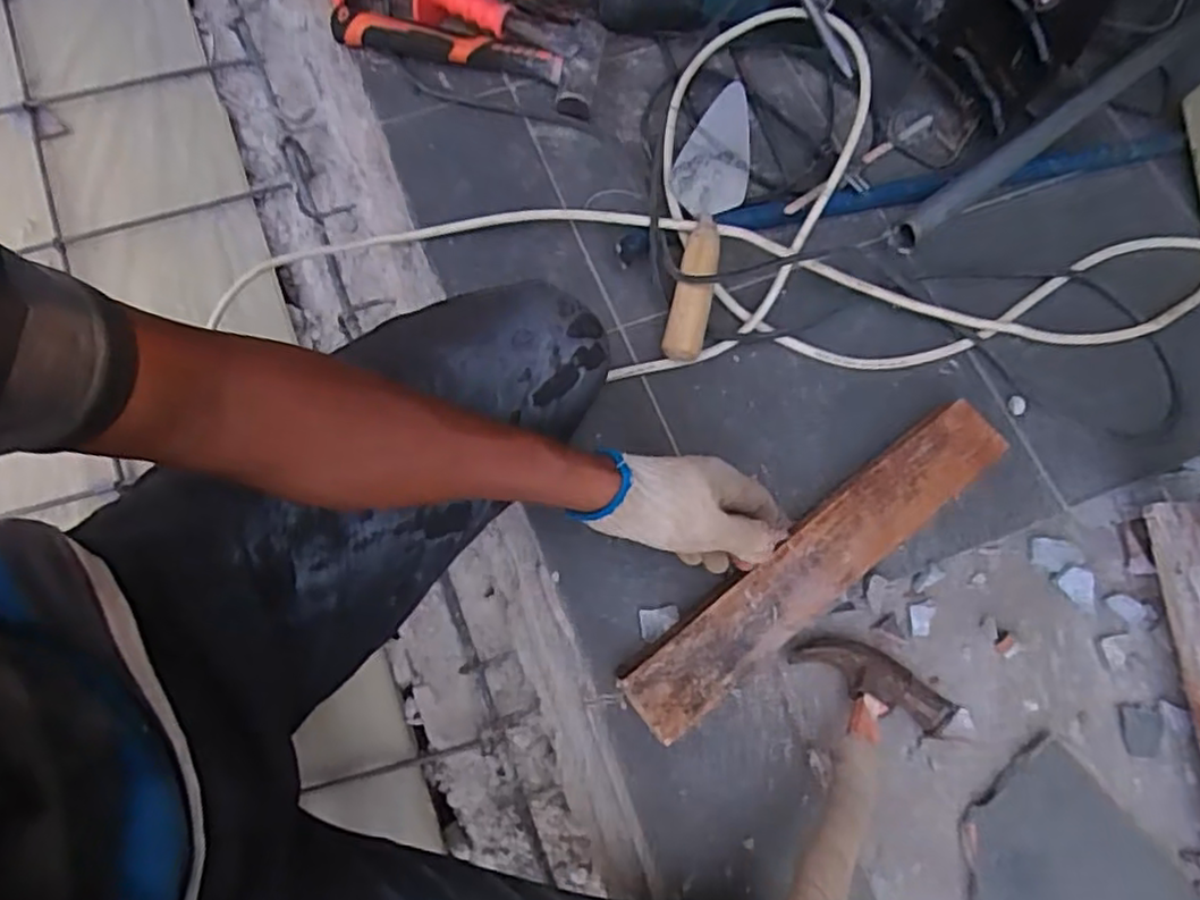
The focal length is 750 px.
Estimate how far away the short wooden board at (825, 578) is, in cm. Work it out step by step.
Edge pixels: (639, 718), (984, 417)
Physical size: about 36.6 cm
Size in pixels = sqrt((984 - 639)^2 + (718 - 417)^2) = 458 px
Distance = focal length * physical size / size in pixels = 750 * 36.6 / 458 = 59.9 cm
